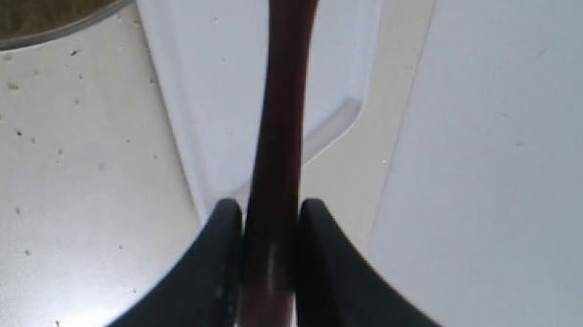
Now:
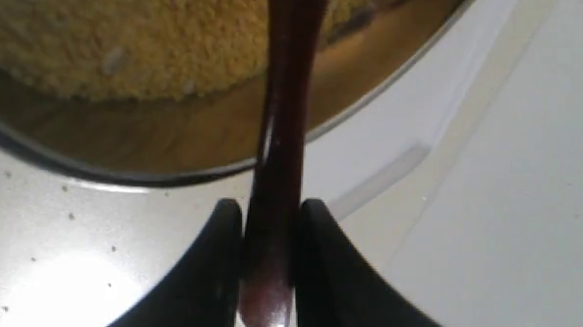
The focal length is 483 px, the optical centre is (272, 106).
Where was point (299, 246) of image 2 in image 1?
on the gripper
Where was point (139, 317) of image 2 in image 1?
on the gripper
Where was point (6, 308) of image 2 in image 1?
out of view
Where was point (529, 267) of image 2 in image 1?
[492, 209]
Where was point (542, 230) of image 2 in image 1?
[494, 168]
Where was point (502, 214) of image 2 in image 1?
[457, 162]
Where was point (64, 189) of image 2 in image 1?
out of view
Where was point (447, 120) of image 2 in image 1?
[369, 70]
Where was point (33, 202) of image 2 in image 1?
out of view
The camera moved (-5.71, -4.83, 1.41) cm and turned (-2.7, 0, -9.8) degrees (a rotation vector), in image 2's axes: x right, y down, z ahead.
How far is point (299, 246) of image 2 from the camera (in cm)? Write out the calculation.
Match in image 1: it moves with the camera, so can't triangulate
Depth ≈ 10.3 cm
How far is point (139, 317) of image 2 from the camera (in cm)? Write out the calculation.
Match in image 1: it moves with the camera, so can't triangulate
Depth ≈ 6.9 cm
